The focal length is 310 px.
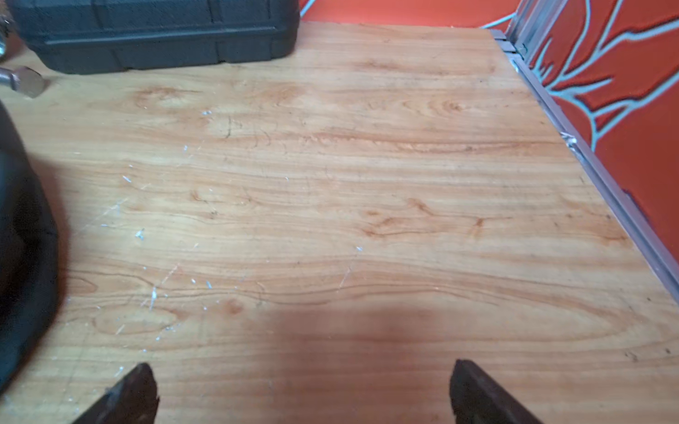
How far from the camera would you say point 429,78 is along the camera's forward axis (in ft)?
1.081

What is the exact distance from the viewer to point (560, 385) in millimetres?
174

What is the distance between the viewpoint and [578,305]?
202 mm

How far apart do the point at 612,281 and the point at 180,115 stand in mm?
333

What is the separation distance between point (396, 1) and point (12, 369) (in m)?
0.480

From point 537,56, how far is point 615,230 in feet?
0.839

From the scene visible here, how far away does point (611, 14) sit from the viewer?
0.328m

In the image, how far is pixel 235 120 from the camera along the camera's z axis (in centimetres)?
25.7

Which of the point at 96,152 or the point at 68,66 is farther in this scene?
the point at 68,66

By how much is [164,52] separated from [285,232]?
210 millimetres

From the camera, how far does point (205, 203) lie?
0.675 ft

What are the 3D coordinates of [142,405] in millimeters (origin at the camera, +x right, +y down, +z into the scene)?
(-55, 51, 83)

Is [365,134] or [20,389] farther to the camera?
[365,134]

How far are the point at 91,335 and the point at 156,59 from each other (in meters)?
0.237

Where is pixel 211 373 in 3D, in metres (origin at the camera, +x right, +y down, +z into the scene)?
(-0.064, 0.075, 0.151)

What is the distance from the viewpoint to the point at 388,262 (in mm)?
199

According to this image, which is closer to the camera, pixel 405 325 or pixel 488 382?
pixel 488 382

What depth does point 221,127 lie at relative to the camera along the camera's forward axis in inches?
9.85

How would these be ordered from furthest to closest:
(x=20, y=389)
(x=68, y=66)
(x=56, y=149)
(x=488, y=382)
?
(x=68, y=66)
(x=56, y=149)
(x=20, y=389)
(x=488, y=382)

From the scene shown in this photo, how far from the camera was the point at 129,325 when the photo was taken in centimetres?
15.7

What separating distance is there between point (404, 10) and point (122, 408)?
46.7 cm

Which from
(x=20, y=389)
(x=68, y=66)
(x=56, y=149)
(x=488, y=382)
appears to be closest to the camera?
(x=488, y=382)

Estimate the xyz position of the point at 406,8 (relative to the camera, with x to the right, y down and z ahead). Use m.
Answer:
(0.086, -0.250, 0.408)
